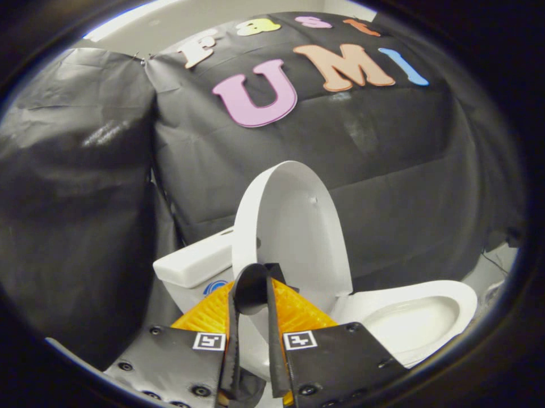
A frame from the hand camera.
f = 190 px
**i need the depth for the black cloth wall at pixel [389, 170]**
about 53 cm

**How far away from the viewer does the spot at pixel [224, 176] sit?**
about 65 cm

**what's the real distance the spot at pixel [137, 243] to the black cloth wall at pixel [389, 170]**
about 84 cm

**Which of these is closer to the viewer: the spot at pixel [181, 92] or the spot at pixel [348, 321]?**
the spot at pixel [348, 321]

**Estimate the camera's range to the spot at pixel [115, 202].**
about 39 cm

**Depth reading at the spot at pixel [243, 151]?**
about 63 cm

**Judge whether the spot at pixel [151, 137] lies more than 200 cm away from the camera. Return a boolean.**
false

